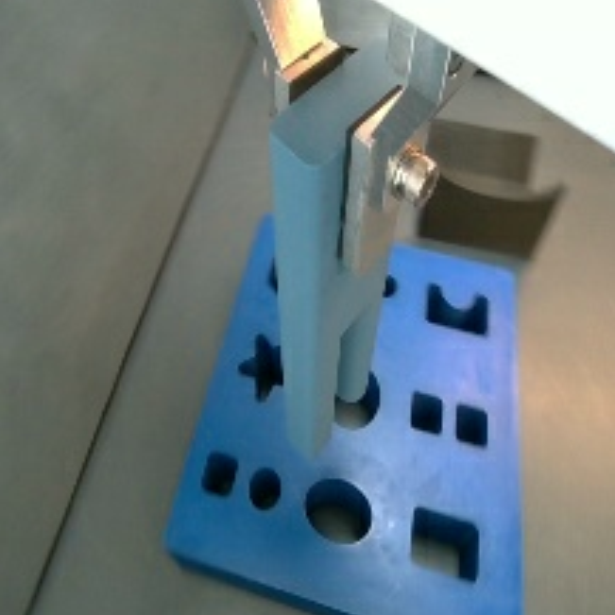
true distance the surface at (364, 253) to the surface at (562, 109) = 70 mm
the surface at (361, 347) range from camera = 219 mm
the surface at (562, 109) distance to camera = 72 mm
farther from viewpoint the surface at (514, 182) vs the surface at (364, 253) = the surface at (514, 182)
